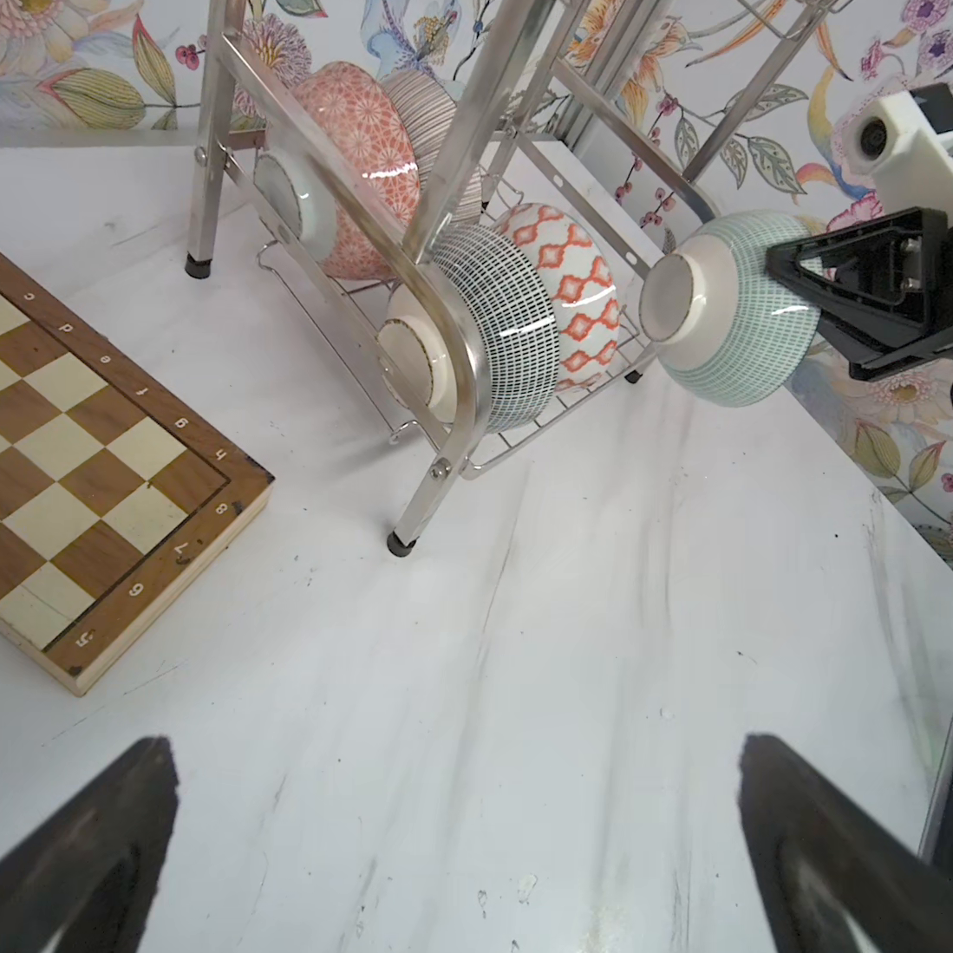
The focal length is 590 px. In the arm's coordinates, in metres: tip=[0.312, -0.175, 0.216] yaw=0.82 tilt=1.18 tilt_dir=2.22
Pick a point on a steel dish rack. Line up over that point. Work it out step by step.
Steel dish rack: at (493, 114)
Going straight down, the gripper lands at: (259, 882)
Error right in the image ≈ 0.010 m
Error up in the image ≈ 0.198 m
Image right, in the arm's axes = (cos(yaw), sin(yaw)) = (cos(0.82), sin(0.82)) = (0.682, 0.731)
Image up, in the arm's axes = (-sin(yaw), cos(yaw)) = (-0.731, 0.682)
Move = error right · image right + error up · image up = 0.010 · (0.682, 0.731) + 0.198 · (-0.731, 0.682) = (-0.138, 0.142) m
Target = tip + move = (0.312, -0.175) + (-0.138, 0.142) = (0.174, -0.033) m
Distance to move = √((-0.138)² + 0.142²) = 0.198 m
Lined up to begin with (within 0.02 m)? 0.198 ≥ 0.02, so no
